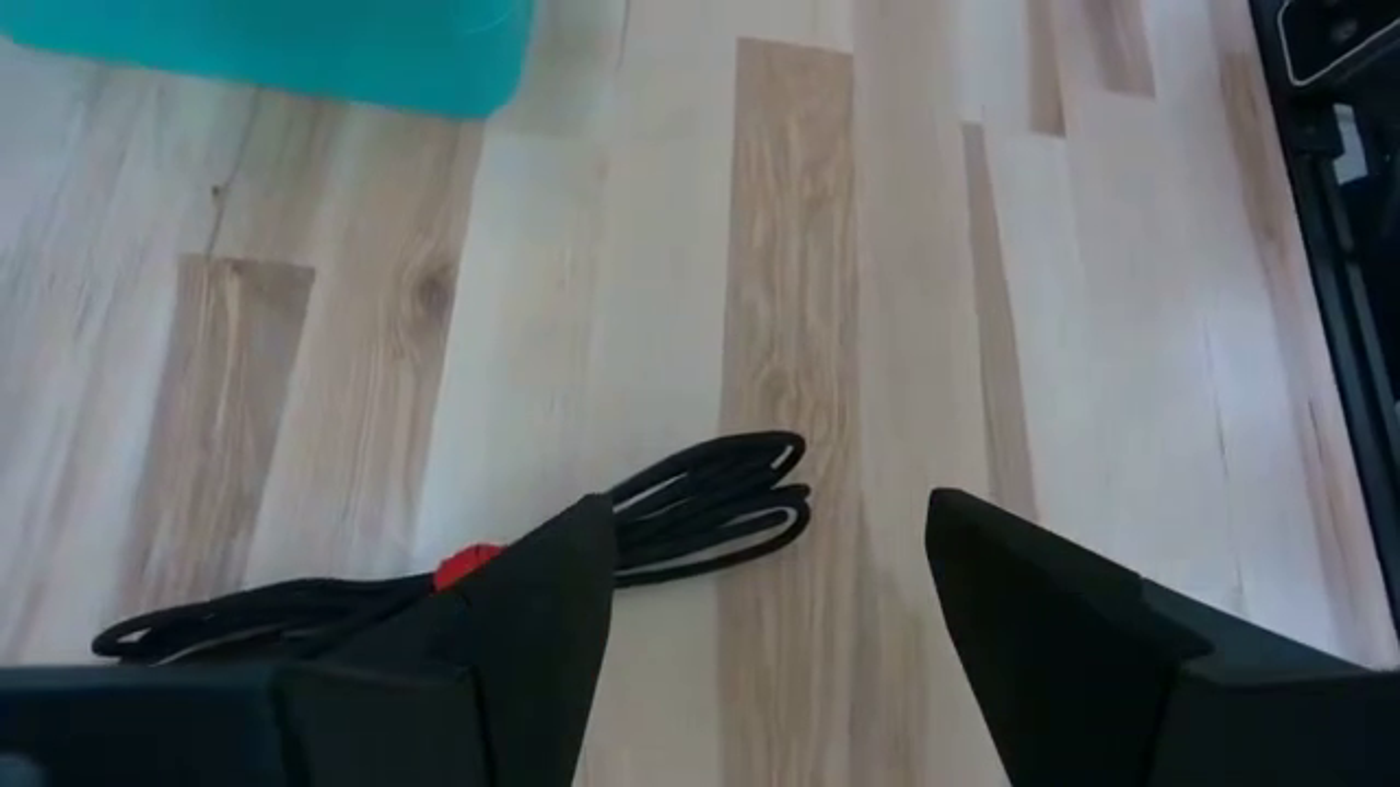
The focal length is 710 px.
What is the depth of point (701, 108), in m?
0.259
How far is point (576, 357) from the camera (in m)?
0.224
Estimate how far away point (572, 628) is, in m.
0.080
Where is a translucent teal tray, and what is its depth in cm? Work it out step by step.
Position in the image: (425, 55)
Opposite edges: (99, 59), (523, 59)
Size in the image = 523 − 99 = 424 px
Actual size ≈ 14.0 cm
Depth = focal length × actual size / size in the image = 710 × 14.0 / 424 = 23.4 cm
